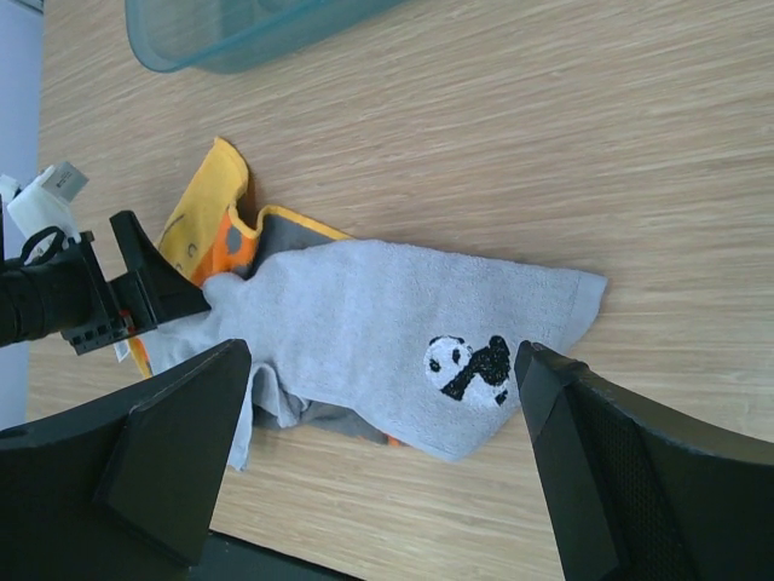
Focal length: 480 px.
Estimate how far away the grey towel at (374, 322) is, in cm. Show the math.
True span ≈ 13.0 cm
Endpoints: (360, 414), (386, 244)
Apparent span = √((386 − 360)² + (414 − 244)²) = 172 px
Depth = focal length × true span / apparent span = 480 × 13.0 / 172 = 36.3 cm
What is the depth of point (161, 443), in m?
0.094
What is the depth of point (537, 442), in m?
0.134
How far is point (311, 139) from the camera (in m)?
0.423
